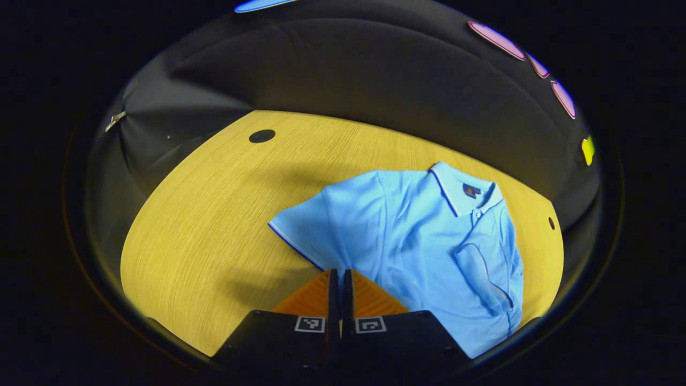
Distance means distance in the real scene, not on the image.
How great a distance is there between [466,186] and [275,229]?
31.6cm

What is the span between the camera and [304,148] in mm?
265

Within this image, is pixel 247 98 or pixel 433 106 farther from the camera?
pixel 247 98

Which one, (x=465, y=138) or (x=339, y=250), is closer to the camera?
(x=339, y=250)

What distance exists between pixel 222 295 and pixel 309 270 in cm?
10.0

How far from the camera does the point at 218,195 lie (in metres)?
0.189

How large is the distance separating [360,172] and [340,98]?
0.610 ft

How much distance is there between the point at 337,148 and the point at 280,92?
20.6 centimetres

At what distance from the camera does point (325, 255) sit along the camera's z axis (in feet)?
0.520

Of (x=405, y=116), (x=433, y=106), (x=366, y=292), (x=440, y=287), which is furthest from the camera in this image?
(x=405, y=116)

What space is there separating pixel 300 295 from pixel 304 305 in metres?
0.013

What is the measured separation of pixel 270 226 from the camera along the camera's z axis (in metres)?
0.171

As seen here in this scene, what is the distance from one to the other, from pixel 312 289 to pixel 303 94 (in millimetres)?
366

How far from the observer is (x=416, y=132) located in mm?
312

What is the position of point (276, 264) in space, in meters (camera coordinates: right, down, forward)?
(-0.062, 0.074, 0.145)

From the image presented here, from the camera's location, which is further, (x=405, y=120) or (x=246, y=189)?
(x=405, y=120)

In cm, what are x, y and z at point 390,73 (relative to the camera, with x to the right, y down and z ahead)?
(7.8, -22.4, 19.8)

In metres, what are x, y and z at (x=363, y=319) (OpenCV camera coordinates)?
(0.011, 0.069, 0.064)

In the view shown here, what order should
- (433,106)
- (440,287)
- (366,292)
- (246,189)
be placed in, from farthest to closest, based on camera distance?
(433,106), (246,189), (440,287), (366,292)

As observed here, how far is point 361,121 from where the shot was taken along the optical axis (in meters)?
0.330

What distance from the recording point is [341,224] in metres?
0.185

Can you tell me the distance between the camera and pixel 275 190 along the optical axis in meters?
0.204

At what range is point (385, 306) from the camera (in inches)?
3.17
